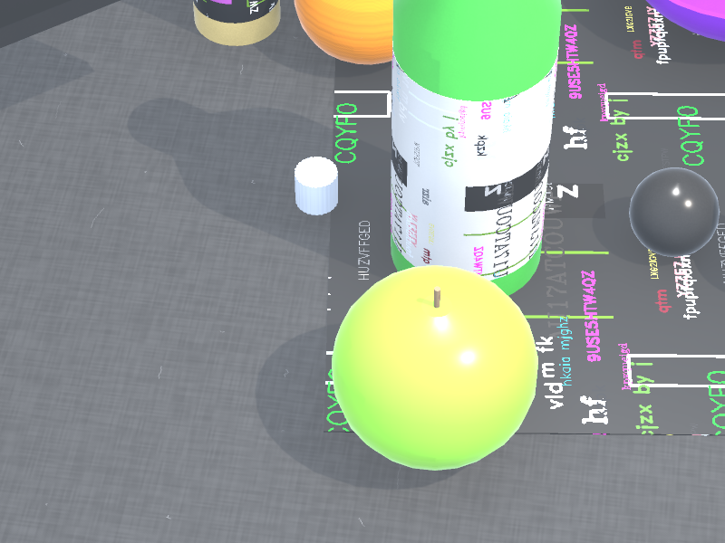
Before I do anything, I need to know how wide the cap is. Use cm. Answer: 2 centimetres
